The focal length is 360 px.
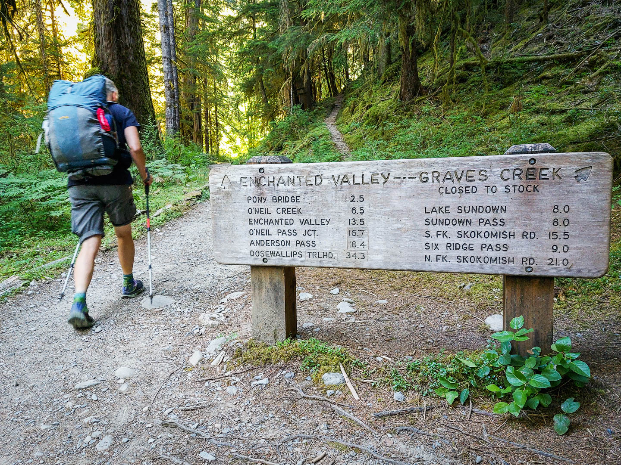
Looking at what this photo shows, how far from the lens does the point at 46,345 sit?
3.25m

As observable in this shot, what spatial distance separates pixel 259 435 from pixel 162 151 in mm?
9750

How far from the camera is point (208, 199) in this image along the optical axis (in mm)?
9086

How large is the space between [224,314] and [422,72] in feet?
38.2

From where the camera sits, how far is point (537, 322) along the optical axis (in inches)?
94.9

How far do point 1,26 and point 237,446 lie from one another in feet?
39.3

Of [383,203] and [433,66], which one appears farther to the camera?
[433,66]

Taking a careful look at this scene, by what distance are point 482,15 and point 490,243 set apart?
12.0 meters

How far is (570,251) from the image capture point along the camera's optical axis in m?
2.22

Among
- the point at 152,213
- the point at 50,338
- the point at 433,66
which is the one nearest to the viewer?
the point at 50,338

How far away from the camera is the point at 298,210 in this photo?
274cm

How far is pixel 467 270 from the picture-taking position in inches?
95.2

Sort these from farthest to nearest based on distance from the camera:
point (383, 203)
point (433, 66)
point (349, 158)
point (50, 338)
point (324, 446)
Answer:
point (433, 66), point (349, 158), point (50, 338), point (383, 203), point (324, 446)

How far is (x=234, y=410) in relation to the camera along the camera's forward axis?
2400 mm

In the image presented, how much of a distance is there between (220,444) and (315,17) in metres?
14.5

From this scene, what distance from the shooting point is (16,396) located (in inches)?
103

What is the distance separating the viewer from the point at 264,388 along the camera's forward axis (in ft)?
8.45

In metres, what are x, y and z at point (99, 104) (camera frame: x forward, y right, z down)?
(3.24, -1.88, -1.15)

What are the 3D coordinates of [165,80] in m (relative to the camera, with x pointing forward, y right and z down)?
(13.15, -5.26, -5.51)

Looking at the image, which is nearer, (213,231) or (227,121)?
(213,231)

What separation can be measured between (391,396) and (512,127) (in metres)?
6.31

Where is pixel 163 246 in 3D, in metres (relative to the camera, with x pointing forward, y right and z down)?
(5.91, -2.40, 0.22)

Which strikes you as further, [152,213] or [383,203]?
[152,213]
